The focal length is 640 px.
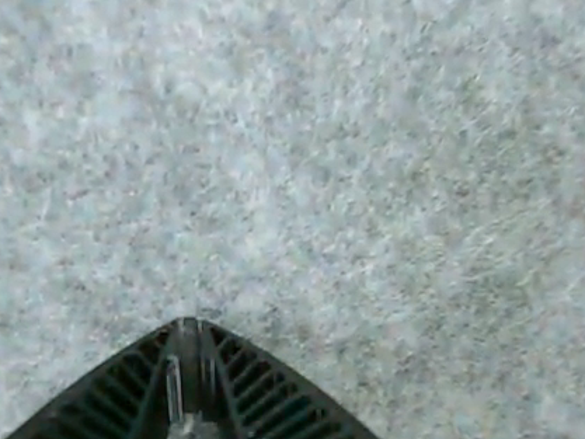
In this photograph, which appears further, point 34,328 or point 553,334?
point 553,334

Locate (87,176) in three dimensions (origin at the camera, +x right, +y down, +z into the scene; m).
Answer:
(-0.043, -0.009, 0.132)

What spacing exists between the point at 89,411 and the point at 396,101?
92 mm

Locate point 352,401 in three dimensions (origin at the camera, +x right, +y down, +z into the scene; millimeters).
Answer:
(14, 42, 147)

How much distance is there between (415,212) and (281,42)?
0.048 metres

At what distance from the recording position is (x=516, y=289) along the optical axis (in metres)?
0.153

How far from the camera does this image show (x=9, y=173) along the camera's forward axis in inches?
5.06

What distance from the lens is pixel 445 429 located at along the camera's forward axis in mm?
152

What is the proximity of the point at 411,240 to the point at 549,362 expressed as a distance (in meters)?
0.044

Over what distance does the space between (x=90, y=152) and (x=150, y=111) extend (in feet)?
0.051

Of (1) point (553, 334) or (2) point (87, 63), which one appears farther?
(1) point (553, 334)

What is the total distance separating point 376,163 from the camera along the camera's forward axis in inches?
5.69

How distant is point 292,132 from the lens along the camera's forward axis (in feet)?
0.461

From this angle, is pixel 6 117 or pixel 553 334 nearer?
pixel 6 117

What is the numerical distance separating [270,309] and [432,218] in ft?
0.138

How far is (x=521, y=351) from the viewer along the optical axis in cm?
15.4

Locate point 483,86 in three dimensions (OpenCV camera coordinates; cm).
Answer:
(4.2, -2.9, 14.8)

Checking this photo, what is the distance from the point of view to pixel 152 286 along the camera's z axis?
136 millimetres

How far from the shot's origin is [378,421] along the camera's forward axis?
0.149m

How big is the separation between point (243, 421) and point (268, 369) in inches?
0.56

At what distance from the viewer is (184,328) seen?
122 millimetres
